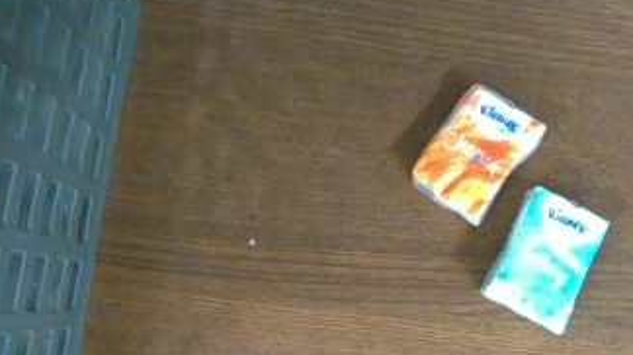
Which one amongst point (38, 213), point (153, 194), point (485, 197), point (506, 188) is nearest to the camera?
point (38, 213)

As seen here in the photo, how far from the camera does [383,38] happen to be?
0.437 meters

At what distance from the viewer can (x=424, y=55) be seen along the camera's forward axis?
43.0cm

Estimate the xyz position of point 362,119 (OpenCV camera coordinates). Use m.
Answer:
(0.032, -0.039, 0.426)

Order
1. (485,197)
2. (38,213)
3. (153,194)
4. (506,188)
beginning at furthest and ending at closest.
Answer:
(153,194), (506,188), (485,197), (38,213)

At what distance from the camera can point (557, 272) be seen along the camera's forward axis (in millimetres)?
359

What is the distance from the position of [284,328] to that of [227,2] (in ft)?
0.742

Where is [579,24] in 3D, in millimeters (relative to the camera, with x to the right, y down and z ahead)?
(183, -107, 421)

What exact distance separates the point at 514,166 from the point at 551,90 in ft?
0.242

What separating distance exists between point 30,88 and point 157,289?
0.156 meters

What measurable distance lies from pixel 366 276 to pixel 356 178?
64 millimetres

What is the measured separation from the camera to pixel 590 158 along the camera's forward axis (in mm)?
400

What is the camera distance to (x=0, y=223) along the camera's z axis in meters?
0.304

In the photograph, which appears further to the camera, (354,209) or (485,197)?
(354,209)

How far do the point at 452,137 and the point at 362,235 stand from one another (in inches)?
3.35

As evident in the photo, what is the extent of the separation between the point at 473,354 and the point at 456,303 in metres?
0.033

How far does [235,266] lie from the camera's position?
41.7 cm

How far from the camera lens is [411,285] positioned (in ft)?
1.308

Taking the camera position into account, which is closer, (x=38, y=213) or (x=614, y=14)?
(x=38, y=213)

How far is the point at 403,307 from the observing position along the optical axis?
1.302 ft

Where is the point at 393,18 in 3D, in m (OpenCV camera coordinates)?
(0.054, -0.110, 0.439)

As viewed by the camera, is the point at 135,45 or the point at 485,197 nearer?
the point at 485,197

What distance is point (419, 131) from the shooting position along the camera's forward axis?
419 mm
